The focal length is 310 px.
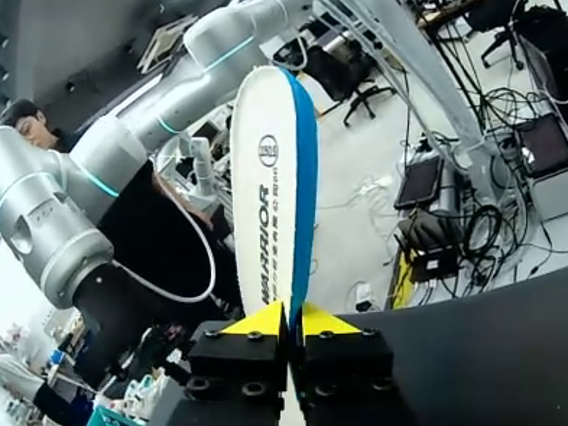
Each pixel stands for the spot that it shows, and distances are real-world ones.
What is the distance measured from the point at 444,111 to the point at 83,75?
4998mm

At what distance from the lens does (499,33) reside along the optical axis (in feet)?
5.633

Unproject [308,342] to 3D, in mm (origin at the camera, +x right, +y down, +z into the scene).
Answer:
(7, 40, 87)

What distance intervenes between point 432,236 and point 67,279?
3.884ft

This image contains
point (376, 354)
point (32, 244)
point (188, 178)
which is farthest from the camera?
point (188, 178)

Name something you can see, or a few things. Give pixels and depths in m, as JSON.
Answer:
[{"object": "insole", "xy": [273, 202], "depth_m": 0.116}]

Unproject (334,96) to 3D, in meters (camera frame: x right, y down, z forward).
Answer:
(0.513, -1.192, 2.930)

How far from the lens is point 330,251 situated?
1.936 meters

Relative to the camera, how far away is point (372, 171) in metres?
2.222

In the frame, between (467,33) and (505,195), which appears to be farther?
(467,33)

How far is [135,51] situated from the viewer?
169.42 inches

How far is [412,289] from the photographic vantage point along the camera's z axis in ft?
3.856

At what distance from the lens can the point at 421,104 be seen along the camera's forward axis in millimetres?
2295

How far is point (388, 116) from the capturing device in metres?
2.675

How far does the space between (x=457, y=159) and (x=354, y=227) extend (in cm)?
86.4

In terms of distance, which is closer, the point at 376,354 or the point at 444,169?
the point at 376,354

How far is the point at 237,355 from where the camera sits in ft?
0.257

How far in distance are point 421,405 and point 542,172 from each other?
2.815 feet
